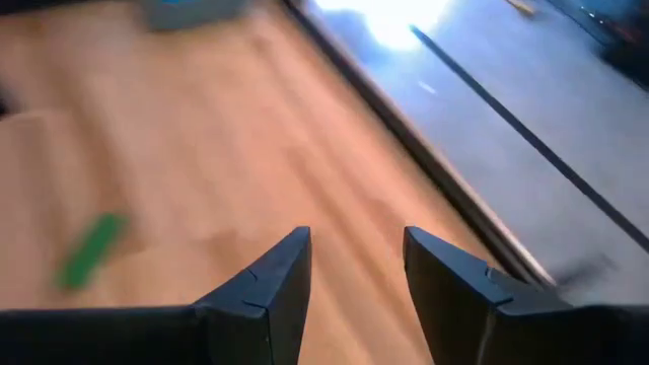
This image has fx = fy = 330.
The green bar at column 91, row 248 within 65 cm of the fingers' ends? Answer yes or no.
Yes.
